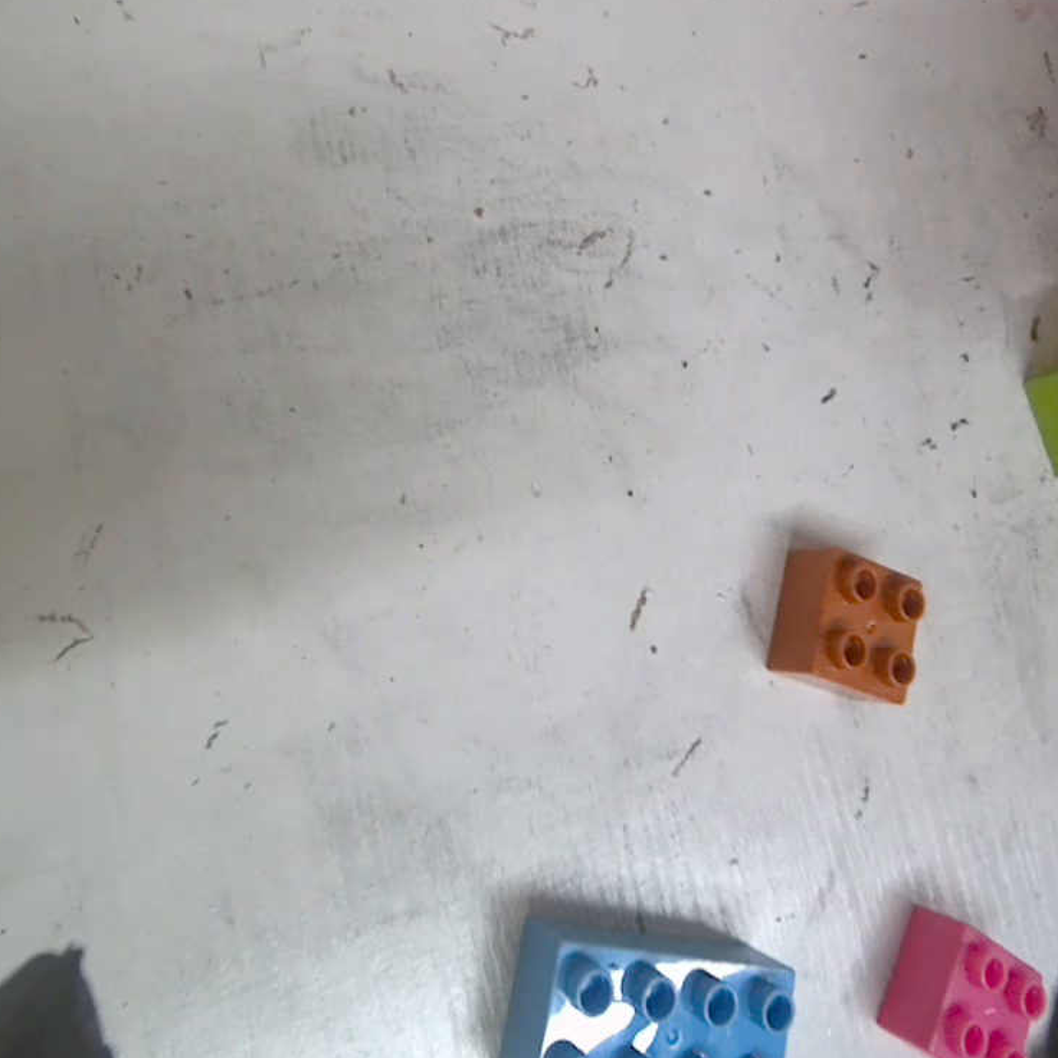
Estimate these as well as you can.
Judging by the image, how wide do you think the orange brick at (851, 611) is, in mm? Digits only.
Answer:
36
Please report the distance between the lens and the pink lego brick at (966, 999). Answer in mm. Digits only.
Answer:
248
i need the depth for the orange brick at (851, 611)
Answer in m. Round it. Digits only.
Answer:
0.25
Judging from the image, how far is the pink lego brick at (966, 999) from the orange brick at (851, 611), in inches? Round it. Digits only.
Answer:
4
